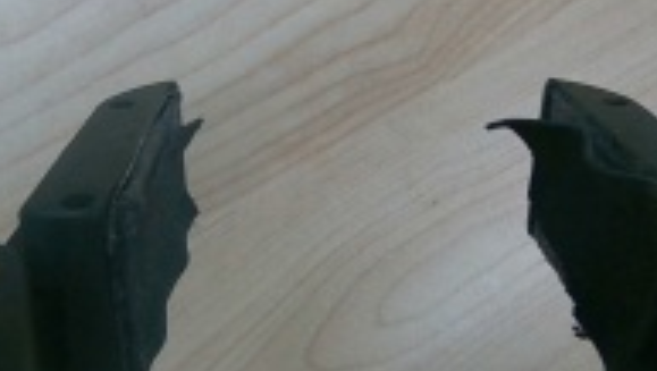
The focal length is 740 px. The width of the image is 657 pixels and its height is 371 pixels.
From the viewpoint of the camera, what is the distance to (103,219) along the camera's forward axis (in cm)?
7.7

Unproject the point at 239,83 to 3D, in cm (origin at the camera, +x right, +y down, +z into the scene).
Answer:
(-2.3, -2.7, 19.2)

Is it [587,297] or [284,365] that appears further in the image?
[284,365]

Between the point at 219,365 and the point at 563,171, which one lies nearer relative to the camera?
the point at 563,171

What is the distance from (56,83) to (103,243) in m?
0.122

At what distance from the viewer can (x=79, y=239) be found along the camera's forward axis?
77 mm

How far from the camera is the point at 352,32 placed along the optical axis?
197 mm

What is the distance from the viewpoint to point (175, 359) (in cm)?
18.8

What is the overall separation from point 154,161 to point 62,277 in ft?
0.062

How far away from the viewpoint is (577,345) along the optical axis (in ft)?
0.665

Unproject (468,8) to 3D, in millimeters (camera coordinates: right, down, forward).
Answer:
(38, -49, 202)

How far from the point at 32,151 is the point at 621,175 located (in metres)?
0.146

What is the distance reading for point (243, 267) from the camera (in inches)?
7.53

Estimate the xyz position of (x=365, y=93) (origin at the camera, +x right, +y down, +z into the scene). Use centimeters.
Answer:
(1.0, -2.5, 19.7)

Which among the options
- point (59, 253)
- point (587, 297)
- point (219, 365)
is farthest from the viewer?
point (219, 365)

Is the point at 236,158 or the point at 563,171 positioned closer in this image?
the point at 563,171

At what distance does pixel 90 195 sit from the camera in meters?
0.081

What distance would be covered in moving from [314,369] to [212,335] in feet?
0.091

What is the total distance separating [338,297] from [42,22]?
0.105m

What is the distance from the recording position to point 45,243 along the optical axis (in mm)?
77

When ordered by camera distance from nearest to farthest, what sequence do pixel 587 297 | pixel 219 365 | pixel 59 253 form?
pixel 59 253
pixel 587 297
pixel 219 365

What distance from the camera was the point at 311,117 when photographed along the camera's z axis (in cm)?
19.5

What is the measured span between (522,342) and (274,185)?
7.9 cm
